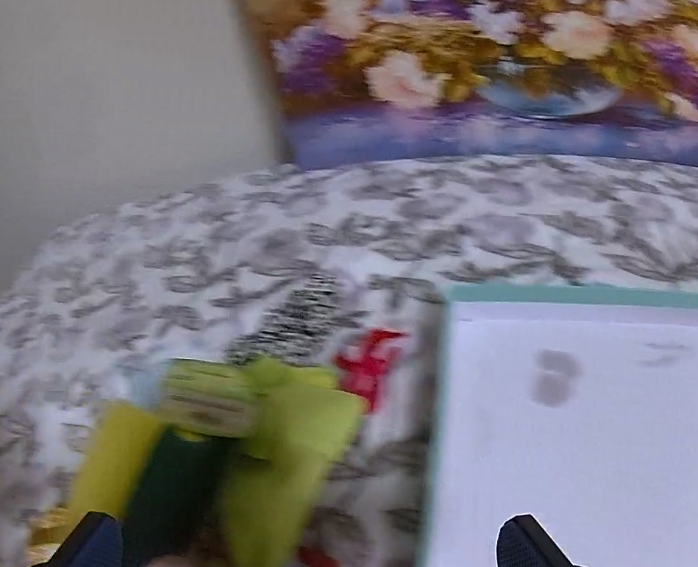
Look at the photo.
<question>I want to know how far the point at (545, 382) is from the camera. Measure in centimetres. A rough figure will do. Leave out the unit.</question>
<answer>26</answer>
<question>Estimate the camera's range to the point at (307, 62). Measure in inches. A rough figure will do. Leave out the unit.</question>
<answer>19</answer>
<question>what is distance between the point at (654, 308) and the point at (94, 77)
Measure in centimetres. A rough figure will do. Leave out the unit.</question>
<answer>74</answer>
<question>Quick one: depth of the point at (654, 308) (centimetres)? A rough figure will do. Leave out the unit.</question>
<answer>26</answer>
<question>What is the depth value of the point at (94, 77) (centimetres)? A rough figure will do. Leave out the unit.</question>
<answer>57</answer>
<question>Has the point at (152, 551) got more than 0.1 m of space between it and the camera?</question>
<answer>yes</answer>
